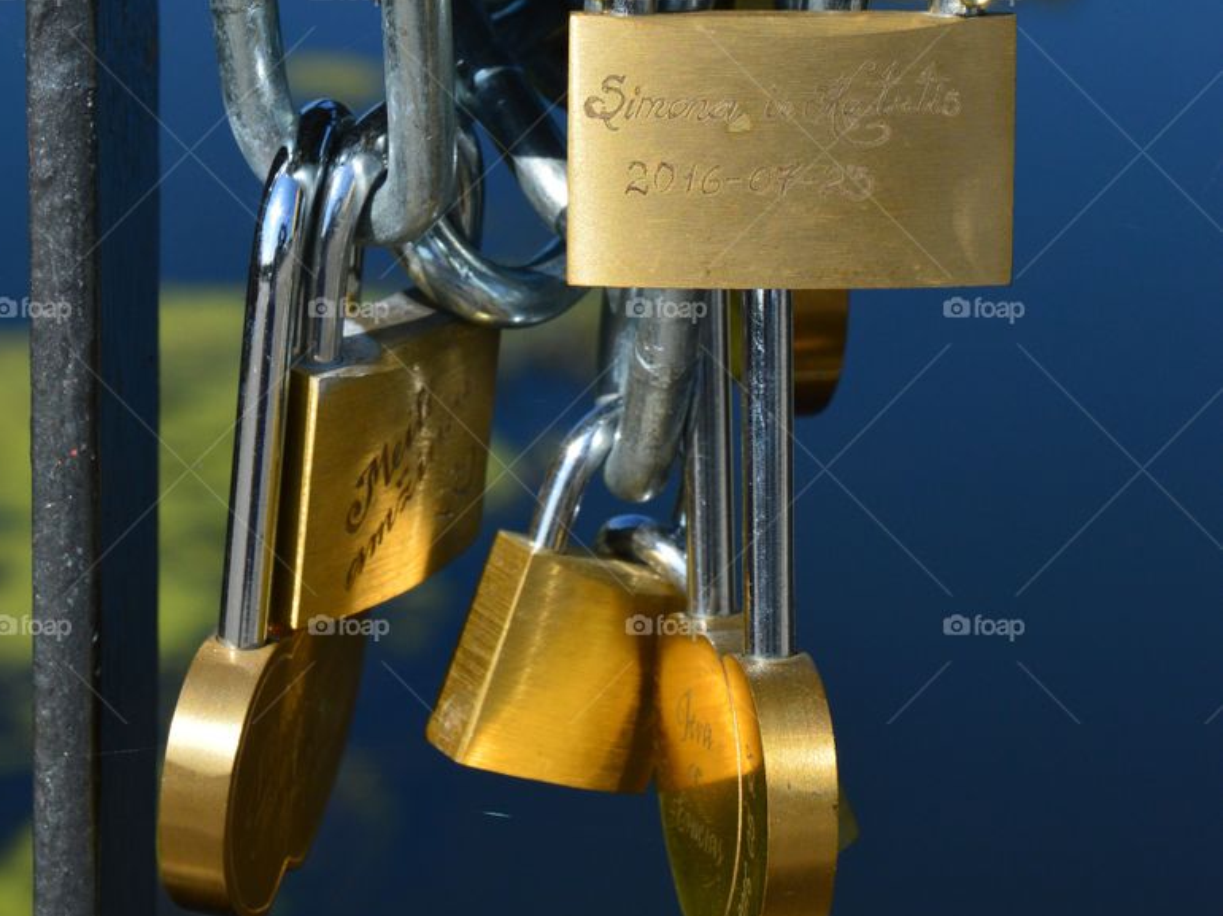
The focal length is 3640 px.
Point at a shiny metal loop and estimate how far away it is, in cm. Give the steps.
Pixel: (267, 369)
Edges: (231, 645), (305, 113)
Size in pixels = √((305 - 231)² + (645 - 113)²) = 537 px
Physical size ≈ 6.3 cm
Distance from the camera = focal length · physical size / size in pixels = 3640 · 6.3 / 537 = 42.7 cm
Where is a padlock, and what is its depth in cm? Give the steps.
Pixel: (258, 665)
Edges: (234, 915), (307, 111)
Size in pixels = √((307 - 234)² + (915 - 111)²) = 807 px
Physical size ≈ 9.6 cm
Distance from the camera = focal length · physical size / size in pixels = 3640 · 9.6 / 807 = 43.3 cm
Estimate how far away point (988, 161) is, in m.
0.40
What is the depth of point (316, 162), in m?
0.43
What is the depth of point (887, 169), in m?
0.40
